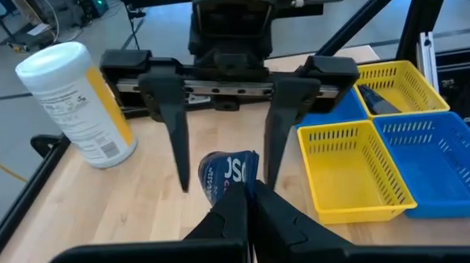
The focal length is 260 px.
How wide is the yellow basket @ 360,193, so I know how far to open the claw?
Somewhere near 116 millimetres.
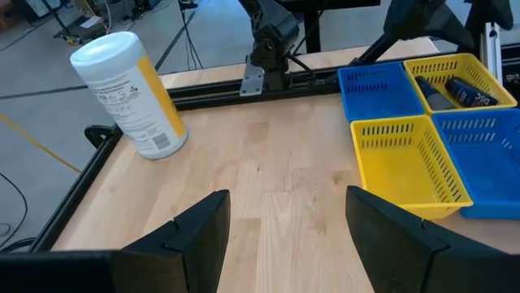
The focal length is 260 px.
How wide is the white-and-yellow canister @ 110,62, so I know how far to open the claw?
Somewhere near 98 millimetres.
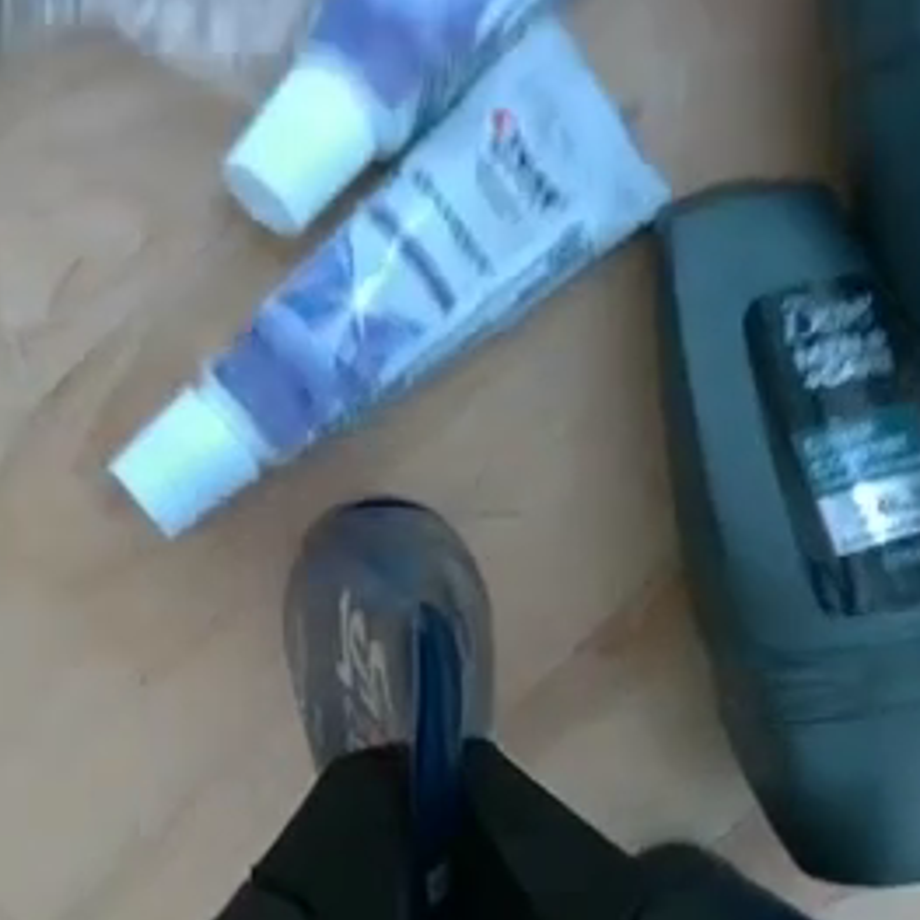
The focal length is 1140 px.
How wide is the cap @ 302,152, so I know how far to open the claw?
Somewhere near 15 millimetres.
